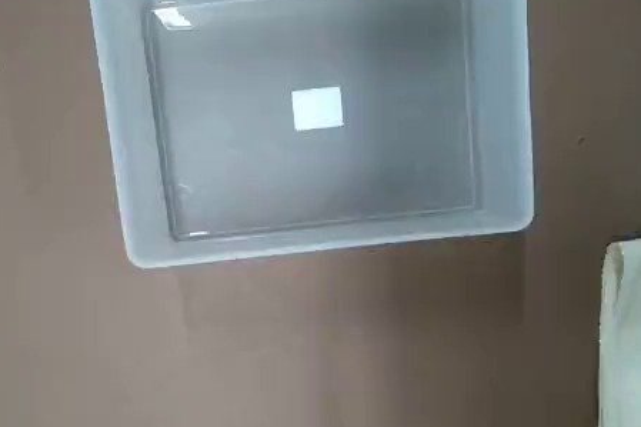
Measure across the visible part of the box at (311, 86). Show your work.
True size ~ 32.5 cm
Endpoints: (105, 108), (528, 65)
Size in the image = sqrt((528 - 105)**2 + (108 - 65)**2) = 425 px
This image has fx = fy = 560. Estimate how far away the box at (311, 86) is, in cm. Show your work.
Distance = focal length * true size / size in the image = 560 * 32.5 / 425 = 42.8 cm
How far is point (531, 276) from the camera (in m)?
0.541
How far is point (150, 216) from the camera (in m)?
0.490
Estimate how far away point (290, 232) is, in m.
0.525
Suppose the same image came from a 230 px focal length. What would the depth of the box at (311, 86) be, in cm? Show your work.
Distance = focal length * true size / size in the image = 230 * 32.5 / 425 = 17.6 cm
